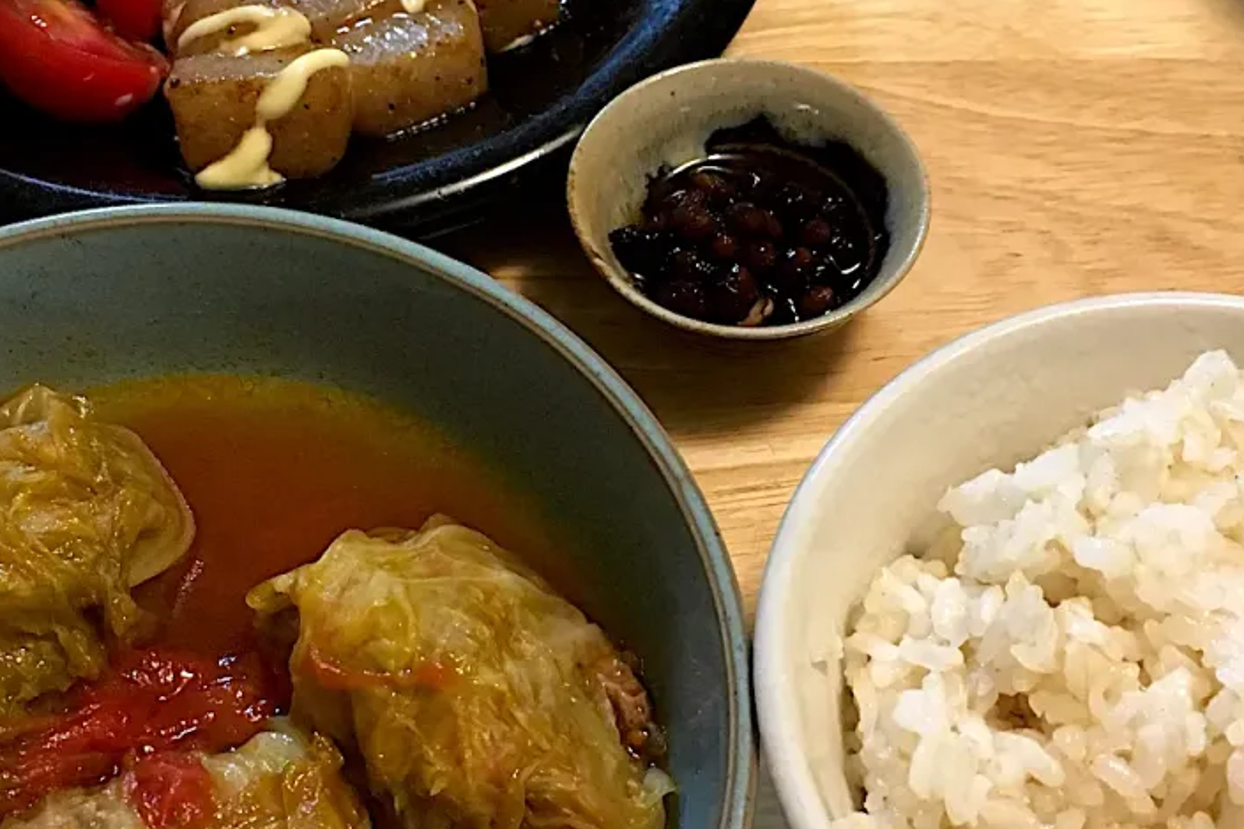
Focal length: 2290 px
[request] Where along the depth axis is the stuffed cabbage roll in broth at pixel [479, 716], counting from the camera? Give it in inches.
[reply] 14.0
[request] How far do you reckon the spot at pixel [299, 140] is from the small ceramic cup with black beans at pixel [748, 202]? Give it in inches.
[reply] 3.5
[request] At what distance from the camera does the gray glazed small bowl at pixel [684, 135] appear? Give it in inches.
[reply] 17.6
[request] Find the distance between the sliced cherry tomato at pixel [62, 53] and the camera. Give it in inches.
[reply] 17.8
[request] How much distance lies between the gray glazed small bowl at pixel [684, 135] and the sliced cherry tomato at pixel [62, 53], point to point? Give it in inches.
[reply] 4.9
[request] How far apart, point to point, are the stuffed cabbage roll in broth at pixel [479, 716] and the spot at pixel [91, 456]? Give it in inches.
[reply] 3.3
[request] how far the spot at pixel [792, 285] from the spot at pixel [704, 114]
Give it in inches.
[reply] 1.7
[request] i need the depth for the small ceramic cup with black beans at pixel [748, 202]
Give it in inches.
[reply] 17.1
